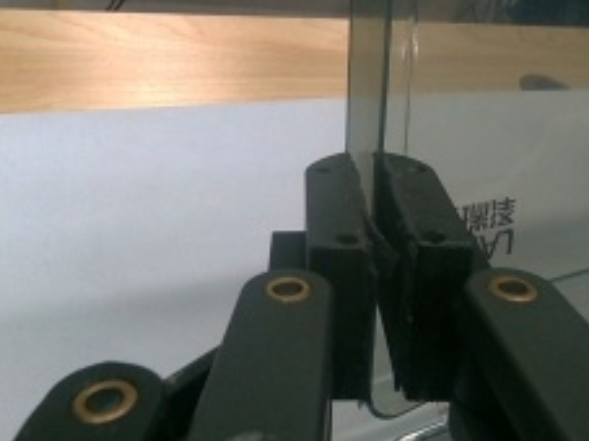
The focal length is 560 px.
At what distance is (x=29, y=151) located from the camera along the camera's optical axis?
18.4 cm

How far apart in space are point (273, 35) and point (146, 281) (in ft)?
0.639

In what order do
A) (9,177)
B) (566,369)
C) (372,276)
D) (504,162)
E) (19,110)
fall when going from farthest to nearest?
(19,110), (9,177), (504,162), (372,276), (566,369)

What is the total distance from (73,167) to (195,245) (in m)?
0.049

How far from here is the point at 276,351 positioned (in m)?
0.063

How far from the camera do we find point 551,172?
6.35 inches

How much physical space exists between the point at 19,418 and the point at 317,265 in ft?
0.305

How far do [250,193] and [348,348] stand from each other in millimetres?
123

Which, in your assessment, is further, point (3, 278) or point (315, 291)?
point (3, 278)

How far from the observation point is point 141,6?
153.7 cm

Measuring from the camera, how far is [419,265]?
0.079 meters

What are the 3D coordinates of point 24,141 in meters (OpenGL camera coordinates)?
(-0.090, 0.026, -0.186)

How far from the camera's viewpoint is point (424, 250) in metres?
0.079

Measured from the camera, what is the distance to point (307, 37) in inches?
12.60

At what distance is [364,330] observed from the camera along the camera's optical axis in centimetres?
8.0

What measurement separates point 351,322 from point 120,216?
0.116m

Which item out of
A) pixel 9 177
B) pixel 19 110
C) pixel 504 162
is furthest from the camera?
pixel 19 110

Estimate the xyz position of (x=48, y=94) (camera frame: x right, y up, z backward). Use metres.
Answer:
(-0.103, 0.053, -0.234)

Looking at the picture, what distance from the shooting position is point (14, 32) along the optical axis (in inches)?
10.02

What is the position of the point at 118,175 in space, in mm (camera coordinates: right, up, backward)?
(-59, 15, -187)

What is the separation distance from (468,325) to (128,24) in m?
0.261

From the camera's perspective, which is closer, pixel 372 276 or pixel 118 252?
pixel 372 276

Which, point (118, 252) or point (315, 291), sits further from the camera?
point (118, 252)
